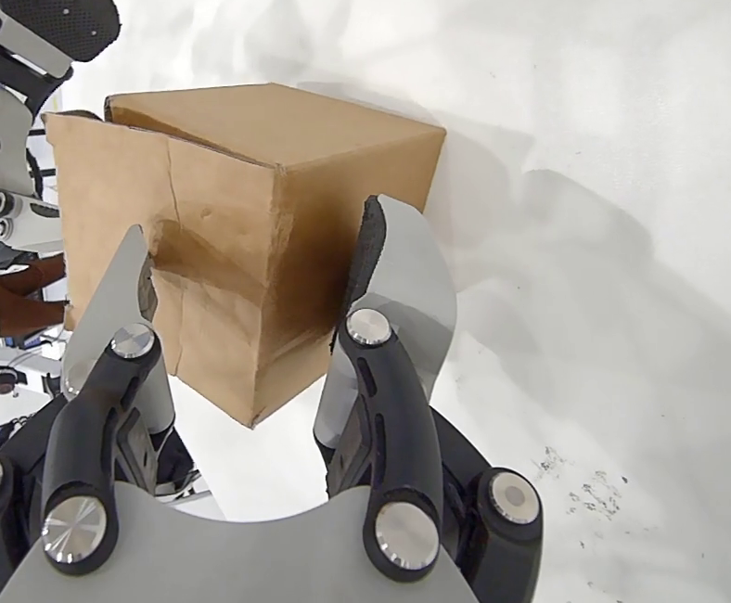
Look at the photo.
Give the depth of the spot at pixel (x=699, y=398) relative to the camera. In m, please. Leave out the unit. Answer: 0.126
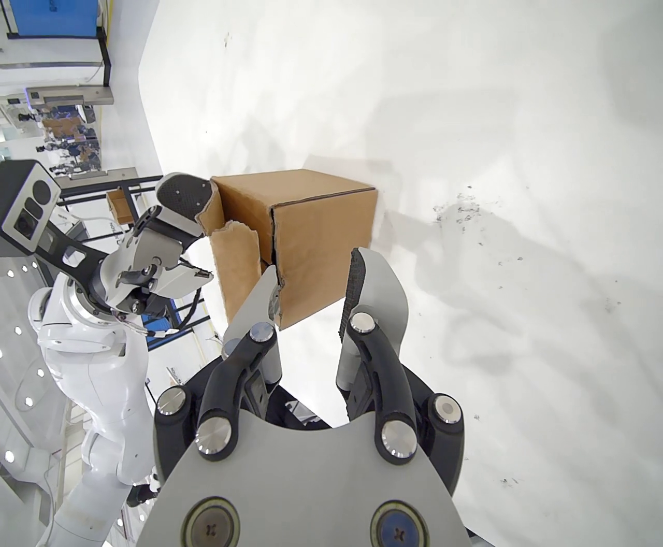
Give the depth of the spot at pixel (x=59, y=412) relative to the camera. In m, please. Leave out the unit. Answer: 3.708
